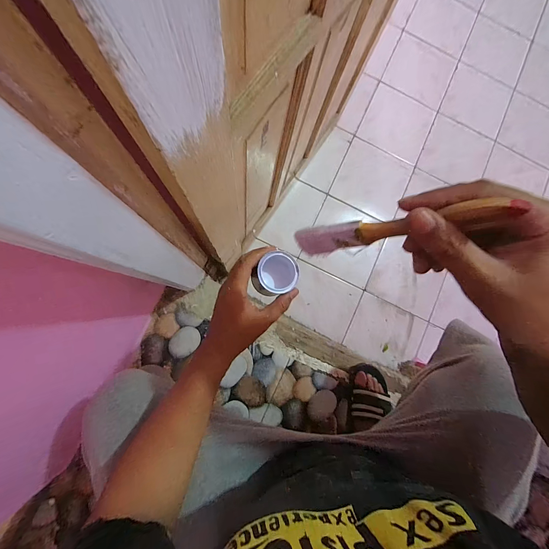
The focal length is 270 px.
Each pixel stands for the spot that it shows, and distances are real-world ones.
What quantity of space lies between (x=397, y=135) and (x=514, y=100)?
678mm

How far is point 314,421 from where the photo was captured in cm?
71.8

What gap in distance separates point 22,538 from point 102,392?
630 mm

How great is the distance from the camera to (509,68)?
52.88 inches

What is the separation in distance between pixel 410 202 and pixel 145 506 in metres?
0.417

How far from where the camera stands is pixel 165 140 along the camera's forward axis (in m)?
0.206

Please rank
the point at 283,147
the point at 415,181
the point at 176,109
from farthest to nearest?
the point at 415,181 > the point at 283,147 > the point at 176,109

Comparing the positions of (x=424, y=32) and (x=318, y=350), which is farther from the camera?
(x=424, y=32)

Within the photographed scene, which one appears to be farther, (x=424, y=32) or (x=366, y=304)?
(x=424, y=32)

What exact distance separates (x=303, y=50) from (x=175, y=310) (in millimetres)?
608

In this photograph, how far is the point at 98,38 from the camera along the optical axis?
12.3cm

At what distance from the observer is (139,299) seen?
0.663m

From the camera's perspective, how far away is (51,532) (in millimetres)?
634

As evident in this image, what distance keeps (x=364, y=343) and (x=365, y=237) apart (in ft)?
3.190

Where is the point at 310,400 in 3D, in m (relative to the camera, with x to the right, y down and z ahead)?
(0.094, 0.332, 0.726)

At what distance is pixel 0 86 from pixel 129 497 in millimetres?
393

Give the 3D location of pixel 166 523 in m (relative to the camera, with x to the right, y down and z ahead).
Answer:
(-0.125, 0.290, 0.320)

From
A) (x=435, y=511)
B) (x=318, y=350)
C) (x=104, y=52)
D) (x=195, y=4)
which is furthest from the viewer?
(x=318, y=350)

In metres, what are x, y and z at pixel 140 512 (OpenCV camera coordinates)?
(-0.153, 0.271, 0.313)

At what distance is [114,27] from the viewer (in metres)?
0.125

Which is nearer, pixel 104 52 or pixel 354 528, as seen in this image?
pixel 104 52

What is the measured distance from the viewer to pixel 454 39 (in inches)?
51.37

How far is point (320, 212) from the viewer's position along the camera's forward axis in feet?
3.759
